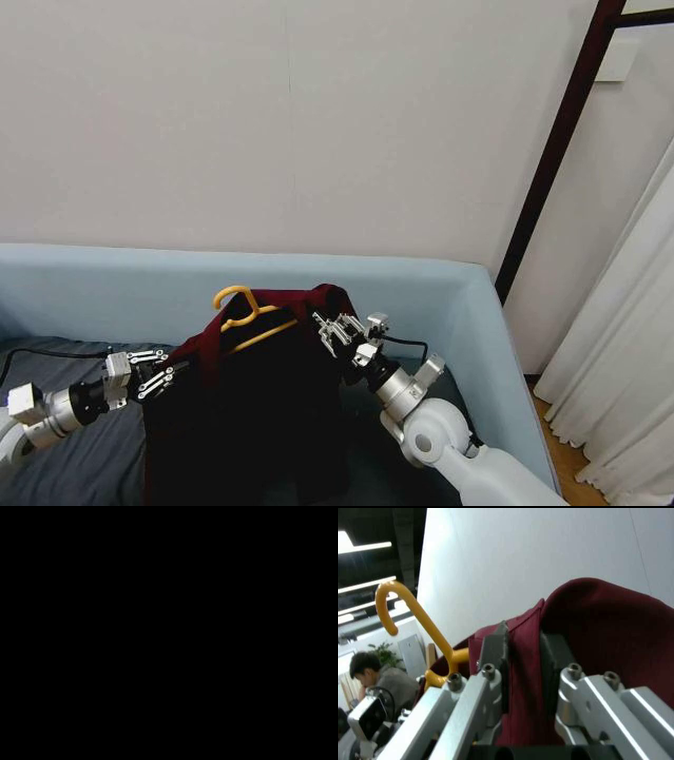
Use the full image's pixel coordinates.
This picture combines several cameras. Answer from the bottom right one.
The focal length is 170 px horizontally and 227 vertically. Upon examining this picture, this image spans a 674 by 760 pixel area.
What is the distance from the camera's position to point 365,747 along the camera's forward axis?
0.289 m

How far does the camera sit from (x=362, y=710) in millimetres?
281

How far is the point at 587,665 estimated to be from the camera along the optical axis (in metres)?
0.136

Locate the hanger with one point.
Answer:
[424, 619]

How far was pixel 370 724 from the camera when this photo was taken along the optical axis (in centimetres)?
28.8
